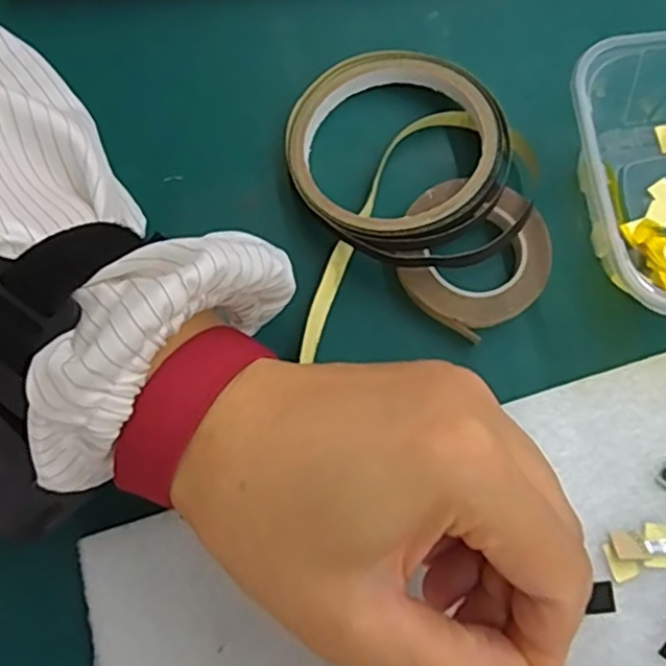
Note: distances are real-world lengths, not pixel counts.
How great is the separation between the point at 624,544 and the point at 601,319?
0.085 metres

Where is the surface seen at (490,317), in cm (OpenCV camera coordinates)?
(6.4, -0.8, 27.3)

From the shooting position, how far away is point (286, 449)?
7.19 inches

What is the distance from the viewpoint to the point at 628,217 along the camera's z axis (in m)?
0.288

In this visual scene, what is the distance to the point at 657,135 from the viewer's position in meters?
0.299

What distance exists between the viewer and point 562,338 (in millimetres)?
277

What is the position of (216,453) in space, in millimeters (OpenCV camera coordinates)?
(-31, 31, 189)

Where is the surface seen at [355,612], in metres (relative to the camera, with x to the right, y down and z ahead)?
(0.006, 0.068, 0.180)

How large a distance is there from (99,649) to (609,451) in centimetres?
19.6

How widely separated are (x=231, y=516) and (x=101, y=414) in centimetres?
4.5

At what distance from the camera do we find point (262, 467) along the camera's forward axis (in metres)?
0.183

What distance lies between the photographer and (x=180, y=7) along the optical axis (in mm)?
312

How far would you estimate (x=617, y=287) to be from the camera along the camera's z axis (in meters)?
0.285

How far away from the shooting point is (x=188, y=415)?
194 millimetres

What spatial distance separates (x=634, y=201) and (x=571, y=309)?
58 millimetres

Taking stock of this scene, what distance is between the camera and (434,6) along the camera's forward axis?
314 millimetres

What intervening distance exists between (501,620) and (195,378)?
0.361ft
